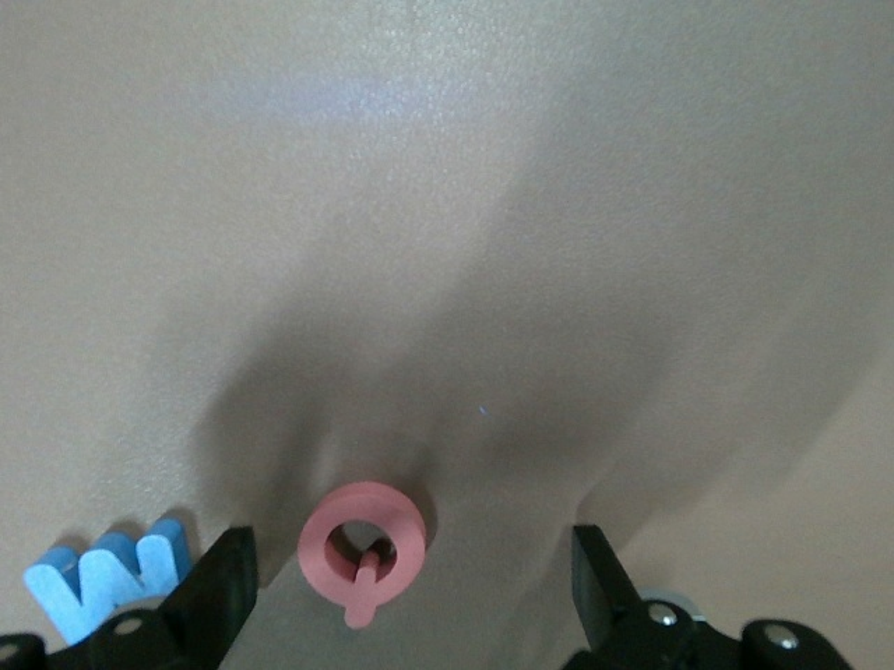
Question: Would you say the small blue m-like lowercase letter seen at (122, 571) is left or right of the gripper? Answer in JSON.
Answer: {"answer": "left"}

